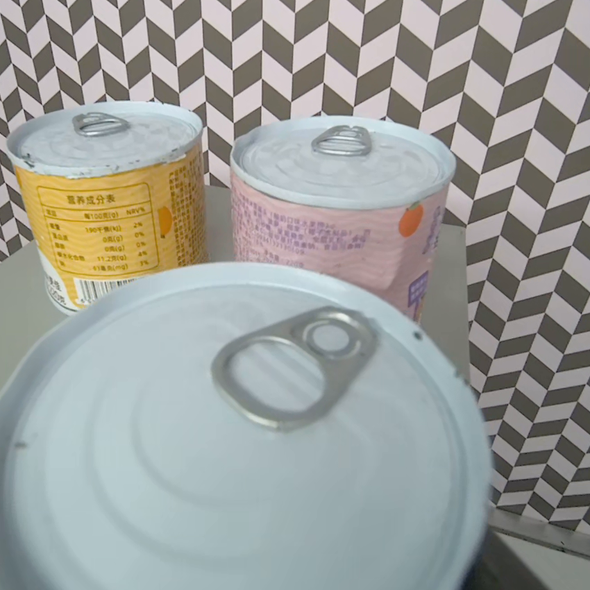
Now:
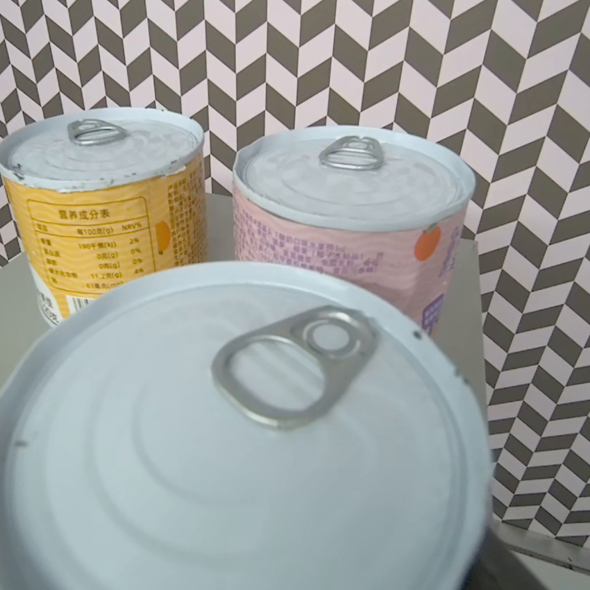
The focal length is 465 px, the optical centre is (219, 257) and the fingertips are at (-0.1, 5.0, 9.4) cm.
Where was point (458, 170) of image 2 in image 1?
[441, 155]
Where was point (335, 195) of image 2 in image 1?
[326, 177]
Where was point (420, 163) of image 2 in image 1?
[408, 150]
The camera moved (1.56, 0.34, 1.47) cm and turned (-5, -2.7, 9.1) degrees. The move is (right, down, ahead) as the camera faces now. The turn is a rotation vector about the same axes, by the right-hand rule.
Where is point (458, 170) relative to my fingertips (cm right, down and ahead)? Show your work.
In image 1: (441, 155)
Lens distortion: small, but non-square pixels can throw off triangulation
Depth by eye: about 16.8 cm
Right of the camera = (x - centre x) * depth / focal length = (458 - 219) * 16.8 / 465 = 8.6 cm
Down from the camera = (y - centre y) * depth / focal length = (170 - 257) * 16.8 / 465 = -3.1 cm
Offset = (right, down, depth) - fingertips = (8.6, -3.1, 16.8) - (-0.1, 5.0, 9.4) = (8.7, -8.1, 7.4) cm
Between the fingers? no
